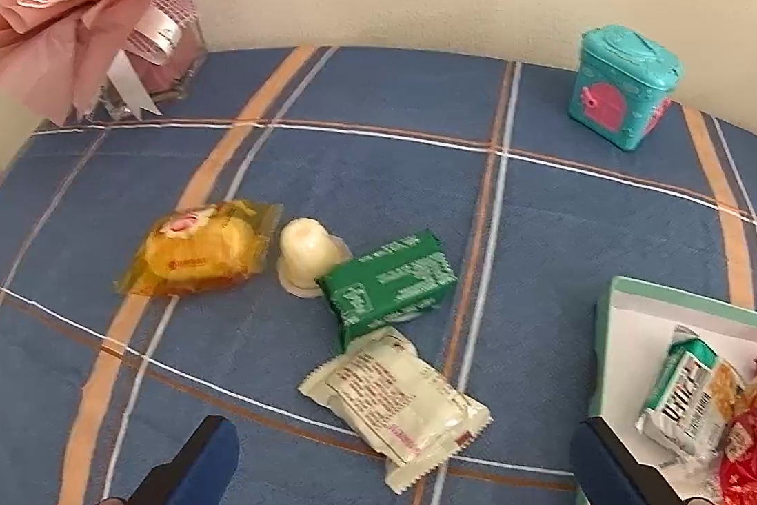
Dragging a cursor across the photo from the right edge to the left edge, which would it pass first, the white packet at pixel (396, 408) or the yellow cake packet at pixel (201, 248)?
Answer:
The white packet.
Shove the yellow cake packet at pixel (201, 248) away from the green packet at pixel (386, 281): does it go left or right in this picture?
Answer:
Left.
